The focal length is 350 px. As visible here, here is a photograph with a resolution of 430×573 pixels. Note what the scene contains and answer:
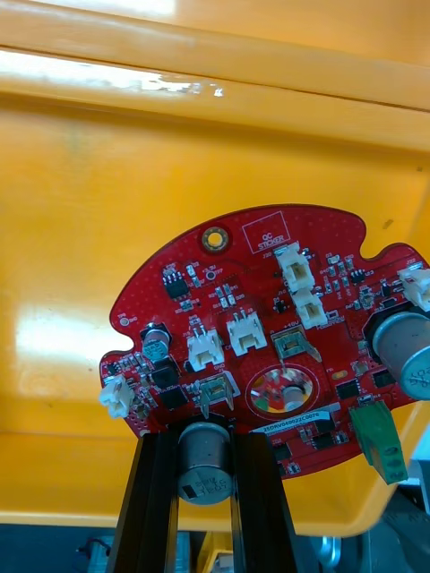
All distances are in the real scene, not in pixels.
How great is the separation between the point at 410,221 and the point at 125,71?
0.200 metres

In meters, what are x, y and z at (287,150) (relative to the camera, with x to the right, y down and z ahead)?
(0.049, -0.077, 0.212)

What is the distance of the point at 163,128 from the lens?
20.5 centimetres

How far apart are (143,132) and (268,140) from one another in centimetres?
7.4

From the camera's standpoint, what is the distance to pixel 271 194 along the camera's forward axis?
223 millimetres

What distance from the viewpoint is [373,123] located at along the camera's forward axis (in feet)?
0.486

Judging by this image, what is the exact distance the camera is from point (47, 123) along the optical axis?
7.92 inches

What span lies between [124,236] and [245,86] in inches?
4.94

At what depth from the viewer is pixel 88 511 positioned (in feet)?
0.867

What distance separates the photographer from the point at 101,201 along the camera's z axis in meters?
0.221

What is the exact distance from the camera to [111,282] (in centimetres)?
24.7

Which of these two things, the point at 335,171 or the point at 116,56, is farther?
the point at 335,171

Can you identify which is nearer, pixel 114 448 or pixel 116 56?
pixel 116 56

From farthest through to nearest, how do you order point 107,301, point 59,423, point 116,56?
1. point 59,423
2. point 107,301
3. point 116,56

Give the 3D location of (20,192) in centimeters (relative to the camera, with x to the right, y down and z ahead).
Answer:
(-11.6, -5.3, 21.7)

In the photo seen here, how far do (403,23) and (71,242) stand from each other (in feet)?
0.749

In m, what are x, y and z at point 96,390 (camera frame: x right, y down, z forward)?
(-0.091, 0.094, 0.291)

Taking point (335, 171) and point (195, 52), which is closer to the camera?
point (195, 52)

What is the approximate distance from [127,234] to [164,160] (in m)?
0.053

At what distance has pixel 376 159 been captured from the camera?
8.47 inches

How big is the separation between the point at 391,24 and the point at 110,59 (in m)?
0.152

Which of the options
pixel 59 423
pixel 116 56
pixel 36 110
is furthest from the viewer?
pixel 59 423

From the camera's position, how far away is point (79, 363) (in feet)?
0.913
